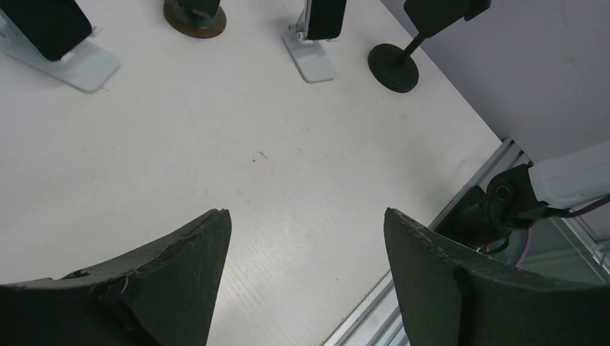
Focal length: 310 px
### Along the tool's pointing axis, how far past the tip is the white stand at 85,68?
About 26.1 centimetres.

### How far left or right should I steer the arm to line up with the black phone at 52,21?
26.4 centimetres to the left.

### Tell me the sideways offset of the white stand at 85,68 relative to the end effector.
27.4 centimetres to the left.

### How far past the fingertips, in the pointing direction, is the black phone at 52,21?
About 24.2 centimetres.

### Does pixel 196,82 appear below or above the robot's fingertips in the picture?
Above.

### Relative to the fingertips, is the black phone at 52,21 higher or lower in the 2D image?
Higher.

